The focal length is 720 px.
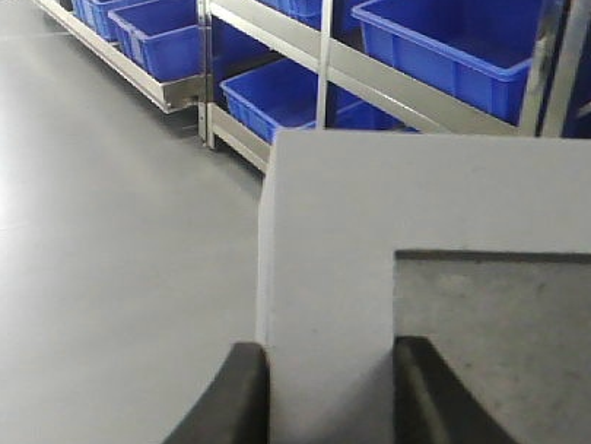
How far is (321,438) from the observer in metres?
0.114

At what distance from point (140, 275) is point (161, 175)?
1.779 feet

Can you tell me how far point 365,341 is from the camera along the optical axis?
0.383 feet

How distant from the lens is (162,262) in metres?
1.923

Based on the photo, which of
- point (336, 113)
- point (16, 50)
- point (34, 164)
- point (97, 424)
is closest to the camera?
point (97, 424)

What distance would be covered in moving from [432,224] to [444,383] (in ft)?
0.100

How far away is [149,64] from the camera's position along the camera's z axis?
2.421 meters

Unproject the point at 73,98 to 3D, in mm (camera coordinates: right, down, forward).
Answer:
(-861, -481, 2855)

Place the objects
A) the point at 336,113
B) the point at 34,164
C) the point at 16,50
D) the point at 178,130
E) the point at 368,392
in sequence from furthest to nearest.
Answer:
the point at 16,50, the point at 178,130, the point at 34,164, the point at 336,113, the point at 368,392

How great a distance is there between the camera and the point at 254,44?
7.988 ft

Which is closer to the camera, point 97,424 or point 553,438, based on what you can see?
point 553,438

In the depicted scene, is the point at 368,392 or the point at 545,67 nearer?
the point at 368,392

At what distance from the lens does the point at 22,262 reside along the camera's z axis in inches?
75.25

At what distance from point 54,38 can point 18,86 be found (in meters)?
0.604

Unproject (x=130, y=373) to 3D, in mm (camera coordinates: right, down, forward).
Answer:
(-349, 321, 1566)

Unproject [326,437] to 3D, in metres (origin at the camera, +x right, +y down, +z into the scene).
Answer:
(0.005, 0.034, 0.114)

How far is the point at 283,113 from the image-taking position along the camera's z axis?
2280 mm

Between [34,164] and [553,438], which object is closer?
[553,438]

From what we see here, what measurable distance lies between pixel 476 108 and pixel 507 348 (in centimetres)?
131.3

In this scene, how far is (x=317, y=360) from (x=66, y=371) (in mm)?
1559

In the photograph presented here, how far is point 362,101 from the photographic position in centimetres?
190.8

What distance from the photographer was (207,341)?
1.661 m
